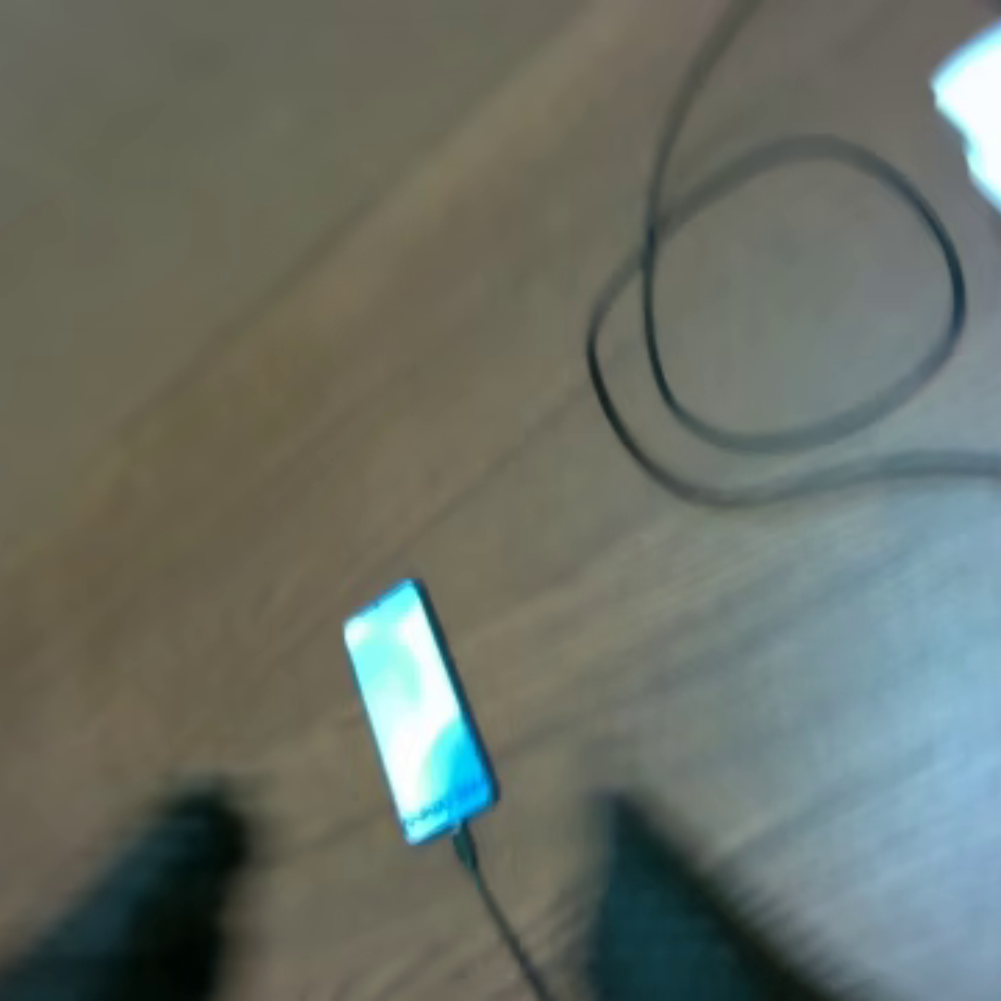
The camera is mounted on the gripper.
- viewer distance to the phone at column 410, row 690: 603 mm
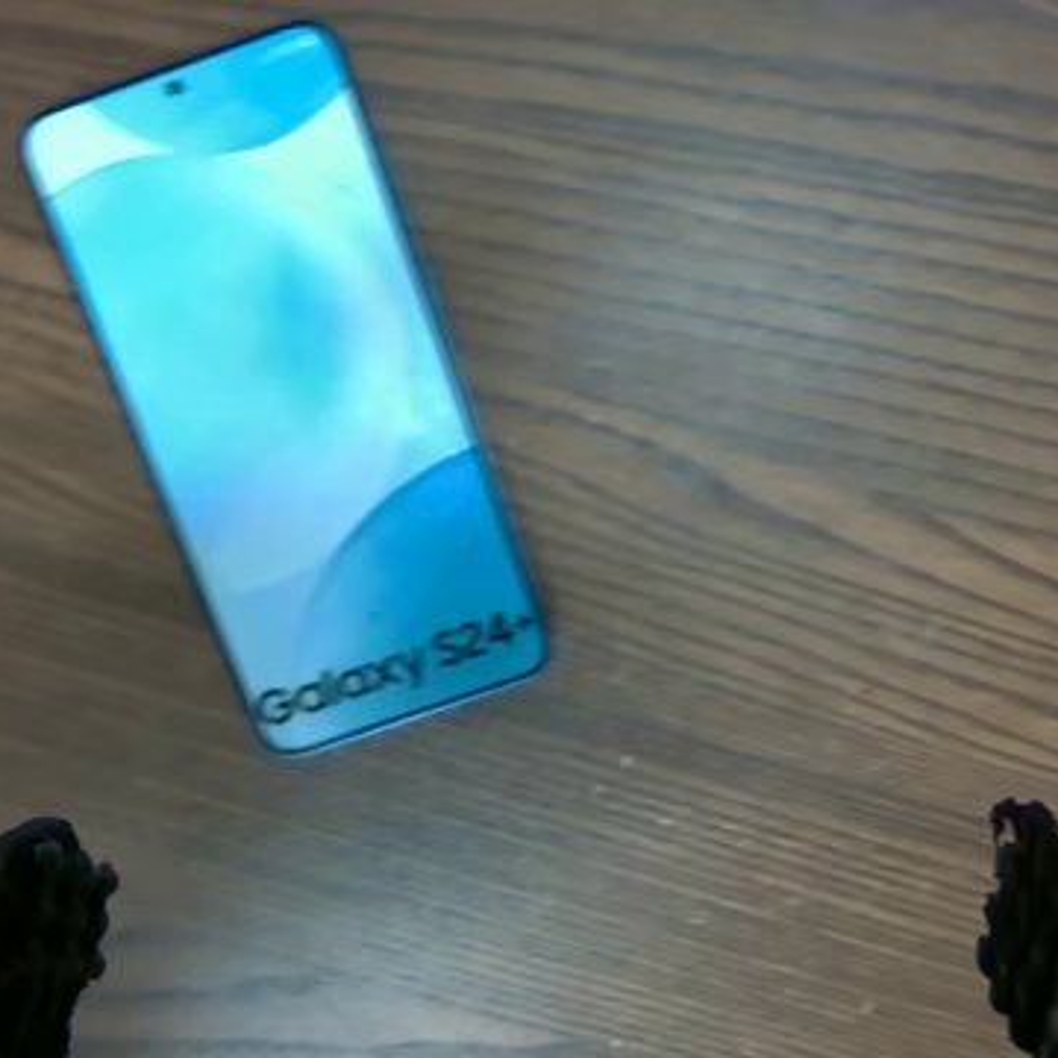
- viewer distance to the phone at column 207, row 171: 210 mm
